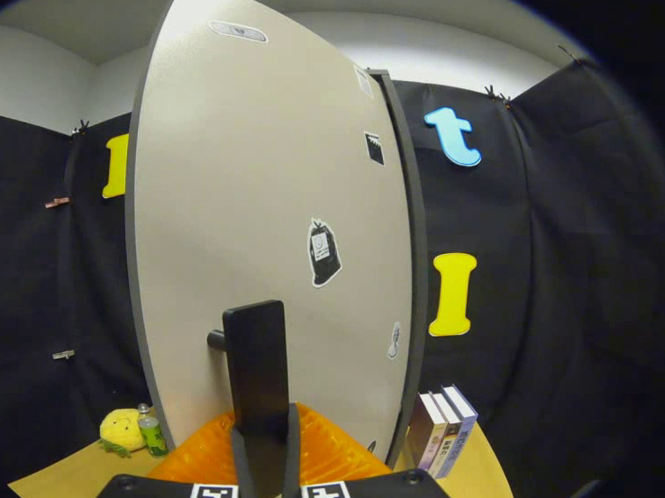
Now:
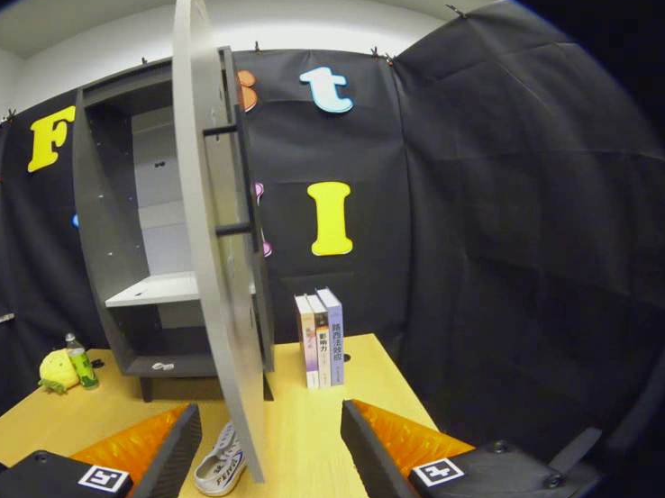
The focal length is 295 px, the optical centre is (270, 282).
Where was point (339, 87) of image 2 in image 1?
[465, 134]
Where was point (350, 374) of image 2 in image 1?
[455, 469]
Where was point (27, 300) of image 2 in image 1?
[91, 339]
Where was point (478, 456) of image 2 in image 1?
on the gripper
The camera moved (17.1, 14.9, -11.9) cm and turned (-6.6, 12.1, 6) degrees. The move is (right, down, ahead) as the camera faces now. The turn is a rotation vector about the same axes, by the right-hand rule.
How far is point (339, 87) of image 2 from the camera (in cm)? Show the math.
In image 1: (465, 134)
Lens distortion: too large to triangulate
Depth ≈ 86.6 cm
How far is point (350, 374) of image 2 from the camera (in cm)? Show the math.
In image 1: (455, 469)
Lens distortion: too large to triangulate
Depth ≈ 72.8 cm
